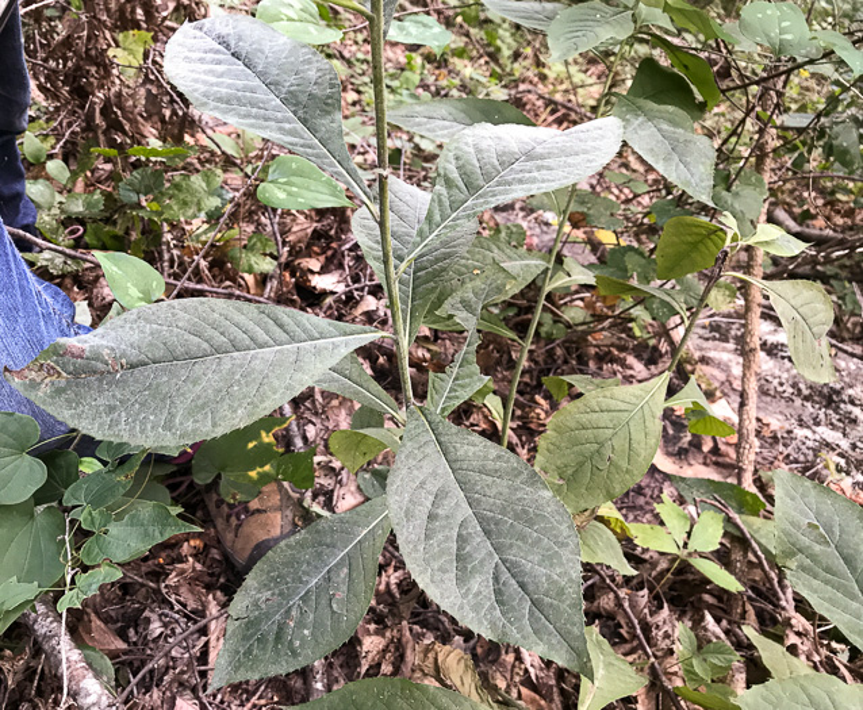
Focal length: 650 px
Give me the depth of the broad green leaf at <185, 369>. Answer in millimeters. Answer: 267 mm
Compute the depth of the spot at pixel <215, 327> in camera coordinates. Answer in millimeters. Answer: 277 mm
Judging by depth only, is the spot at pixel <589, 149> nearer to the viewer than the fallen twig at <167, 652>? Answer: Yes
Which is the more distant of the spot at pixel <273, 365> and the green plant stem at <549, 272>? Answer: The green plant stem at <549, 272>
